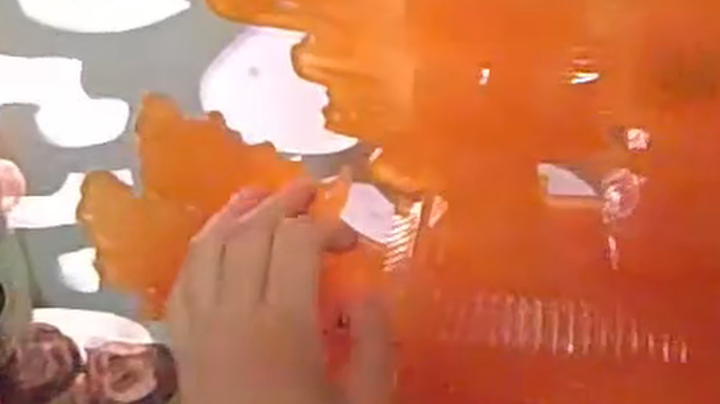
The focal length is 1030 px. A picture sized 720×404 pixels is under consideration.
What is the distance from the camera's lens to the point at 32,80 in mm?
676

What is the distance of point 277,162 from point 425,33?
171 mm

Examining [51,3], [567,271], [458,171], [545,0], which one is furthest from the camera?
[51,3]

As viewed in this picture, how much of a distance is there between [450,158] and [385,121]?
38mm

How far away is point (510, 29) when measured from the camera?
43.4 cm

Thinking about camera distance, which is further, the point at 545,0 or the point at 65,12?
the point at 65,12

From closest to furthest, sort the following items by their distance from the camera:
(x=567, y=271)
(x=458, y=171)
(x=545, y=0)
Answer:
(x=545, y=0), (x=458, y=171), (x=567, y=271)

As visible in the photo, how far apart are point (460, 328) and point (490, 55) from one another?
7.63 inches

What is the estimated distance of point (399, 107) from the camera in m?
0.46

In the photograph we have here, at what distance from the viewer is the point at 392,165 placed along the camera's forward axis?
1.601ft

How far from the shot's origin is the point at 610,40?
17.14 inches

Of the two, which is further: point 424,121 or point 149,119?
point 149,119

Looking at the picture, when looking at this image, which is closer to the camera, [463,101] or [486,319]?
[463,101]

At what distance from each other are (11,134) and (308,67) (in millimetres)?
311

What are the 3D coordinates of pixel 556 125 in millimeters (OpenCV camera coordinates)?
(90, -35, 470)

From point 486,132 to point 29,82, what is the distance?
13.59 inches

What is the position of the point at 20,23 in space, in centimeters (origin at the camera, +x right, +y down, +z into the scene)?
(-21.2, -11.2, 65.4)

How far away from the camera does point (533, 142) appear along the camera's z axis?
47.3 centimetres

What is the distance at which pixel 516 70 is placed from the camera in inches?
17.60

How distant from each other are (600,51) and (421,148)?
91mm

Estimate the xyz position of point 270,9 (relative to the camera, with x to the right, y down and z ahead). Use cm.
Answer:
(-3.7, -8.0, 43.2)

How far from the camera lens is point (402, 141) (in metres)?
0.47

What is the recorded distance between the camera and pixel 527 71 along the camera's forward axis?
448 mm
